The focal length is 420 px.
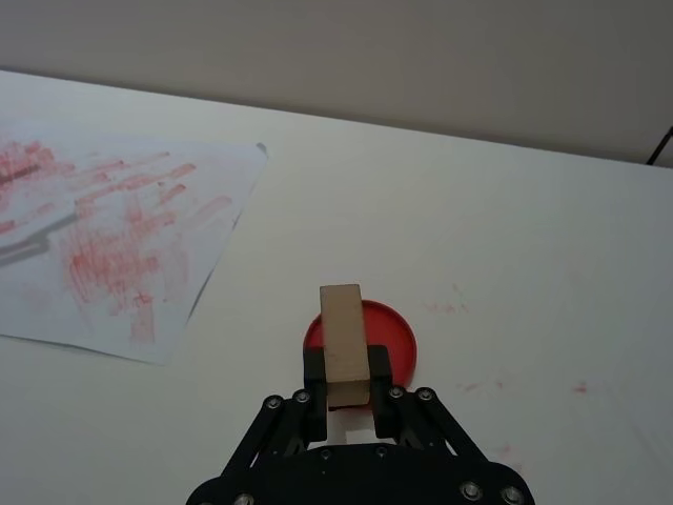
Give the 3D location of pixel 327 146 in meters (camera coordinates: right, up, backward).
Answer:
(-0.008, 0.091, -0.355)

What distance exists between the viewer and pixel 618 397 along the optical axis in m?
0.22

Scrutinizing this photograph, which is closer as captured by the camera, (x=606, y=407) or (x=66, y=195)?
(x=606, y=407)

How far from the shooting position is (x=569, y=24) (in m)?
0.28

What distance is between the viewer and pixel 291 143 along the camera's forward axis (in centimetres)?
35.9

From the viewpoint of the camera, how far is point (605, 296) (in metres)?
0.26

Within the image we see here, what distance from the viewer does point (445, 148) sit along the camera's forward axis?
0.34 metres

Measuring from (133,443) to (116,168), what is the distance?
0.23 metres

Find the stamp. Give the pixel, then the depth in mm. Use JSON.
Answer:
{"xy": [344, 341], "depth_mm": 170}

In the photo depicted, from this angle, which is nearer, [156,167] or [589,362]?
[589,362]

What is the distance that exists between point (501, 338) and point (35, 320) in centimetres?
29.5

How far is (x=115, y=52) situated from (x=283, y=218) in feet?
0.90

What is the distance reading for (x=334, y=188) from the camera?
12.84 inches

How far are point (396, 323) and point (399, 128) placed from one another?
0.653 feet

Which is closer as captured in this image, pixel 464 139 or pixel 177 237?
pixel 177 237

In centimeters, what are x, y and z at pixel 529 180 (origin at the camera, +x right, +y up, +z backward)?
(14.9, 5.6, -31.8)

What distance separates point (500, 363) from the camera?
23.7 centimetres

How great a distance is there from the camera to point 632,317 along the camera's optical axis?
24.8cm
